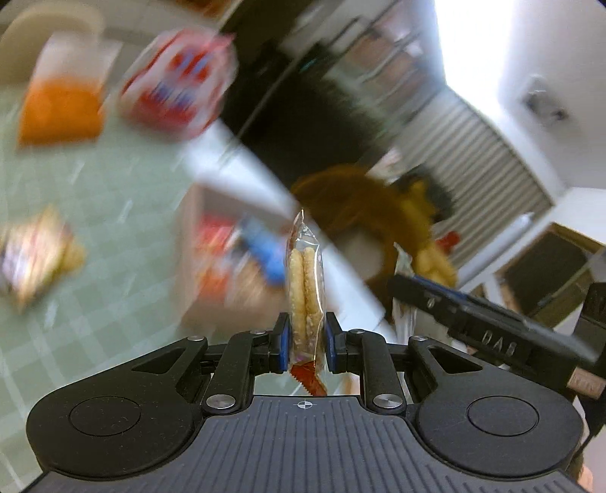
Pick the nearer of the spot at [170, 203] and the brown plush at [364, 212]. The spot at [170, 203]
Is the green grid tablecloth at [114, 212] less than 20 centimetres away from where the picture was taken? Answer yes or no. No
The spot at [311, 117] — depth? 205.2 centimetres
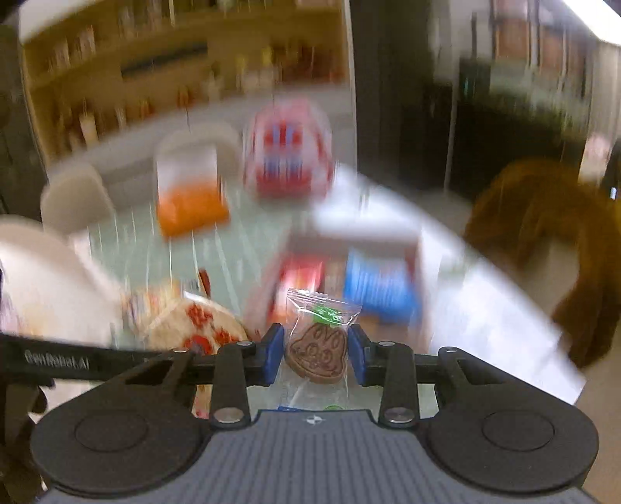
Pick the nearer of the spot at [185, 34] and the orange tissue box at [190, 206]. The orange tissue box at [190, 206]
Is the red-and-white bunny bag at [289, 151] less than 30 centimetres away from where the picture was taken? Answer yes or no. No
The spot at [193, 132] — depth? 98.1 centimetres
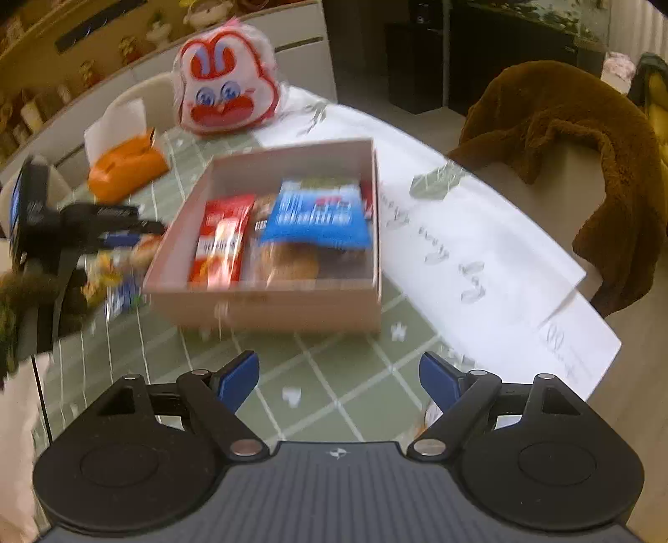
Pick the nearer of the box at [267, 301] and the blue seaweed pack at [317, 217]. The box
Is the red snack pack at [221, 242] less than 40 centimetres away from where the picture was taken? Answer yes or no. Yes
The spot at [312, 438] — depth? 20.8 centimetres
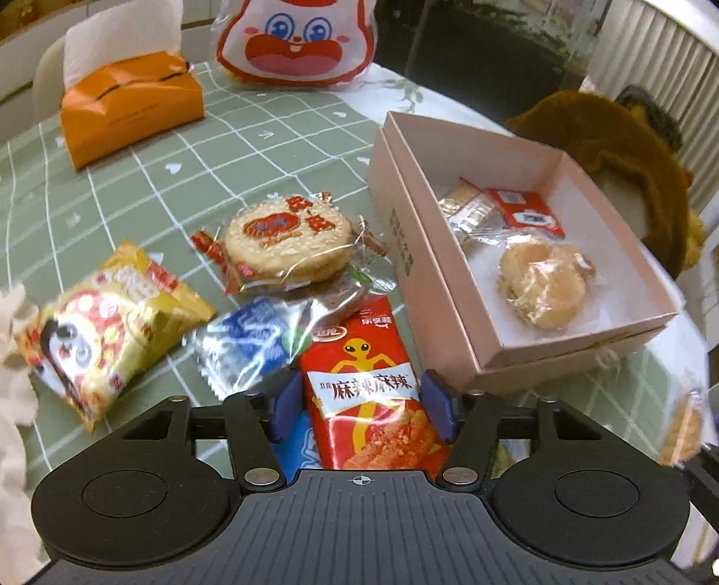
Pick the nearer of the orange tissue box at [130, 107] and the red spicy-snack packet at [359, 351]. The red spicy-snack packet
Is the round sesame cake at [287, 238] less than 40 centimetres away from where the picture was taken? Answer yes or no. Yes
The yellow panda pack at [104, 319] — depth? 13.5 centimetres
